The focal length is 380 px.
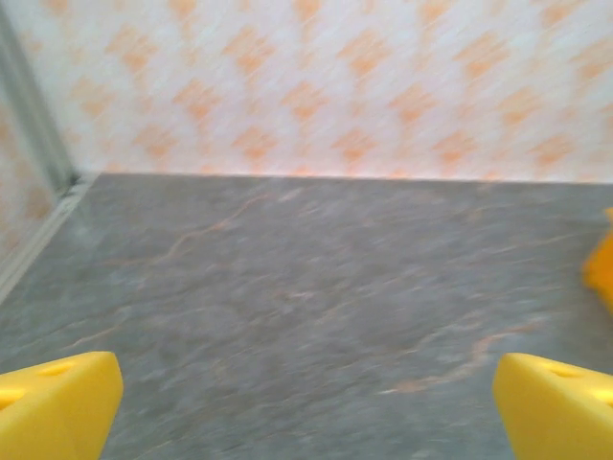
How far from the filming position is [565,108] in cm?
49.9

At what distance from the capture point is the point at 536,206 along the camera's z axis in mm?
496

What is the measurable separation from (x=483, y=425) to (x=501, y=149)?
39.4 cm

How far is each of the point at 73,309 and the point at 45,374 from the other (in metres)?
0.332

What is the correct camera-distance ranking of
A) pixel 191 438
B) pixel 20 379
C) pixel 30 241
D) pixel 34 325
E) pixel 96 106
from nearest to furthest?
pixel 20 379
pixel 191 438
pixel 34 325
pixel 30 241
pixel 96 106

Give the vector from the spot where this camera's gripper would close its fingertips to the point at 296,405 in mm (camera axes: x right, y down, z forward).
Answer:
(-5, 102, 200)

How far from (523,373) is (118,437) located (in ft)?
0.954

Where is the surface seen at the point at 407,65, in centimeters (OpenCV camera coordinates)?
(13.2, -20.6, 46.8)

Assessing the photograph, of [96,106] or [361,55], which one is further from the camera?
[96,106]

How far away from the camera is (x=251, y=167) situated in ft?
1.828

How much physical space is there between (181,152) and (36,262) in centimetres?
23.3

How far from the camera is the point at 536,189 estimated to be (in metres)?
0.528

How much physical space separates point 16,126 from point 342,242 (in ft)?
1.426

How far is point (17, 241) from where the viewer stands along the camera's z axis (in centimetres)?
46.7

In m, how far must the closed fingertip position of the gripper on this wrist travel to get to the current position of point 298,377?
0.235

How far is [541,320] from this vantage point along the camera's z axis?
0.358m

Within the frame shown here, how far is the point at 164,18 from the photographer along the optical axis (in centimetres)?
43.9

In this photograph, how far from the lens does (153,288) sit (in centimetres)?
38.1

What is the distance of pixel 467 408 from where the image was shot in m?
0.294

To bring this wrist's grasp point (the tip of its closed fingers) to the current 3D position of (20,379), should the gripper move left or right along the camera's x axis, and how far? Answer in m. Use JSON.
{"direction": "left", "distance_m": 0.057}

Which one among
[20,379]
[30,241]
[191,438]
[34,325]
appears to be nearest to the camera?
[20,379]

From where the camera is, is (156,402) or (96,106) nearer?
(156,402)

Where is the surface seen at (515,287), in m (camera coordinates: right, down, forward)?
(0.223, 0.058, 0.389)

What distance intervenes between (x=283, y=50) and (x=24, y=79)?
325 millimetres

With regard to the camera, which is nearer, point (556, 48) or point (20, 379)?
point (20, 379)

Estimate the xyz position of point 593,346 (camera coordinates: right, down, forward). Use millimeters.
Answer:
(263, 104, 337)

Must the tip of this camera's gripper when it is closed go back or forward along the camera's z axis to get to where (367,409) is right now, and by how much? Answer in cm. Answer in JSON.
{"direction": "forward", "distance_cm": 19.8}
